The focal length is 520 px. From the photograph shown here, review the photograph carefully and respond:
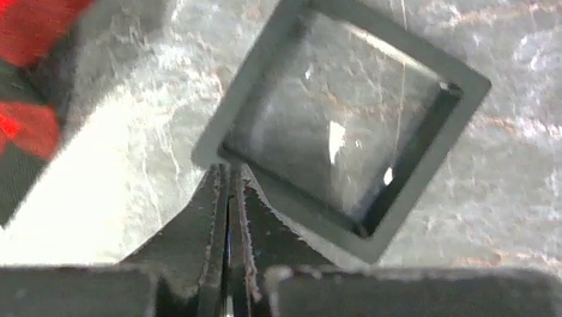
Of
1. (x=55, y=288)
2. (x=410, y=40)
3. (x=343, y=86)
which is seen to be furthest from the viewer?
(x=343, y=86)

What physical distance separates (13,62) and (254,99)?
79 mm

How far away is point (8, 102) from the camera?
0.162 metres

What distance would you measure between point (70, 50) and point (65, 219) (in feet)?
0.205

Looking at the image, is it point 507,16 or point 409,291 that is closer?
point 409,291

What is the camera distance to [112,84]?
179 millimetres

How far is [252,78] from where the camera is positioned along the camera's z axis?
0.162 metres

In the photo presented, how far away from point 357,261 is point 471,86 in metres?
0.071

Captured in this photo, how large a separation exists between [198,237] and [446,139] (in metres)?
0.101

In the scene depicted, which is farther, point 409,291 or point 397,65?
point 397,65

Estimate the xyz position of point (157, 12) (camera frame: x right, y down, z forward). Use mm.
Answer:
(-43, -51, 174)

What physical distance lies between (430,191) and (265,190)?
0.190 ft

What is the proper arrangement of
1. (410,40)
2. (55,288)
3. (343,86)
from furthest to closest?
(343,86) → (410,40) → (55,288)

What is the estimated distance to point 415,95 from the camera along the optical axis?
181 millimetres

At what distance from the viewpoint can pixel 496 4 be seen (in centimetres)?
17.5

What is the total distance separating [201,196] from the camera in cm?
11.4

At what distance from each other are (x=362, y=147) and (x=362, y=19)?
0.154 ft

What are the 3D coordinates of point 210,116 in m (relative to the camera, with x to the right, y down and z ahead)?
(-0.025, -0.015, 0.181)

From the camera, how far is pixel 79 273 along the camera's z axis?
0.034 m

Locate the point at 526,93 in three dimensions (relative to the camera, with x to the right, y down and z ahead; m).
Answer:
(0.083, -0.022, 0.181)

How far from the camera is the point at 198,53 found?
0.177 m

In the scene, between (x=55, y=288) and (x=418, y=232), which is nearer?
(x=55, y=288)

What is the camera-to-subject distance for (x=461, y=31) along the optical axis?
6.97 inches
